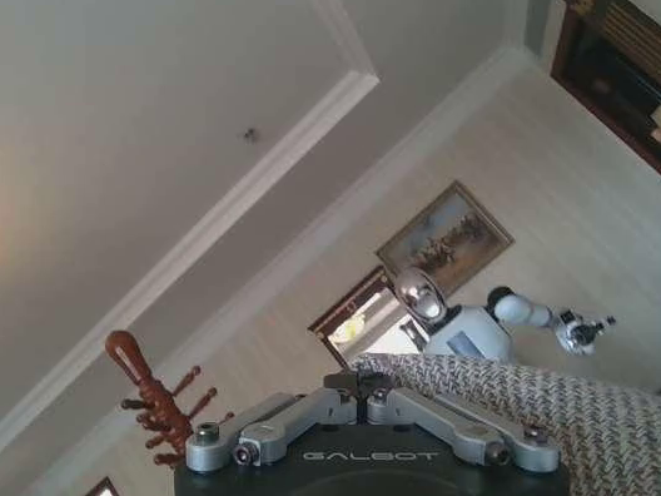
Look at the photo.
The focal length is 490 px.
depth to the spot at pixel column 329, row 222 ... 387.7 centimetres
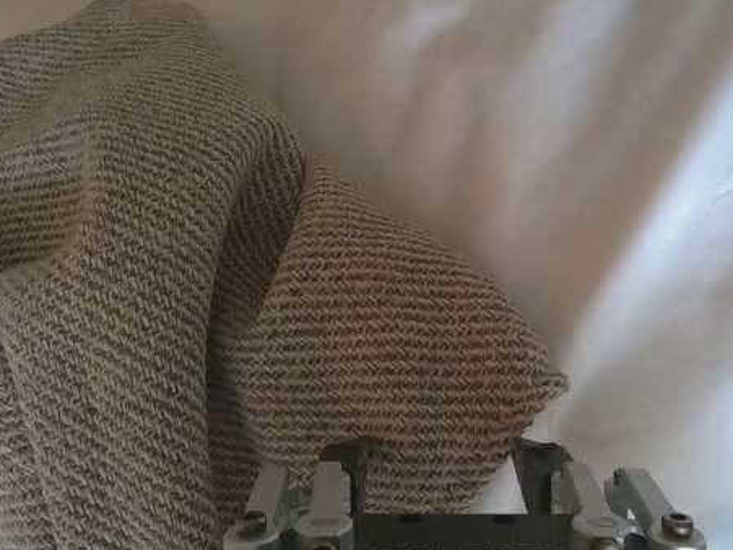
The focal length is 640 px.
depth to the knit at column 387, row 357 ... 21.5 centimetres
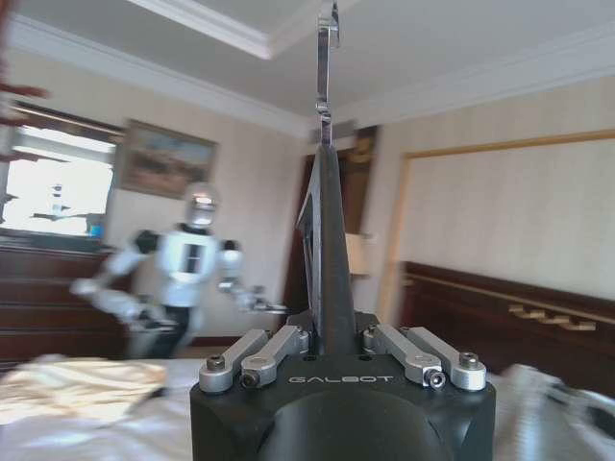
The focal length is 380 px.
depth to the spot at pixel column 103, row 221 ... 312.0 centimetres
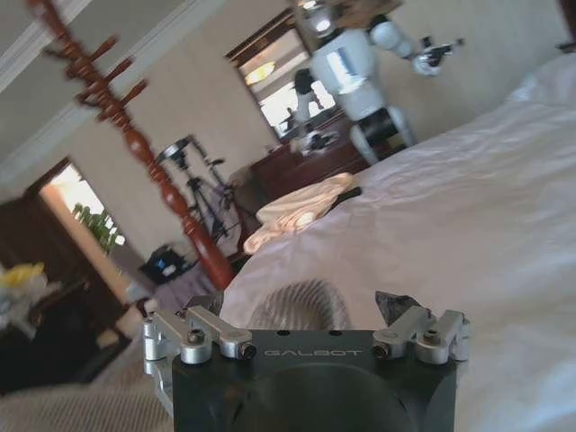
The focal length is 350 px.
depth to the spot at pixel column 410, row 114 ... 323.7 centimetres
